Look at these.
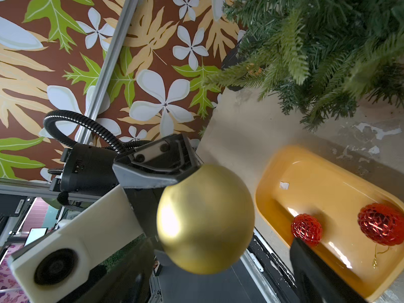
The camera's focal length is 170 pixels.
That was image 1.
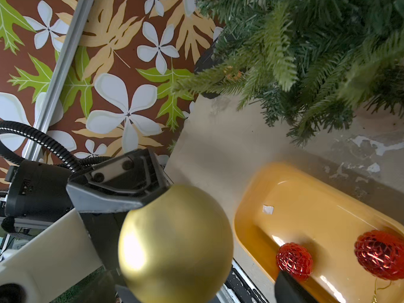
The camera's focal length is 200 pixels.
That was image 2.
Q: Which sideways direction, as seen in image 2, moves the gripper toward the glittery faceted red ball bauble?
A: right
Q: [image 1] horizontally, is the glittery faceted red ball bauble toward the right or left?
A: right
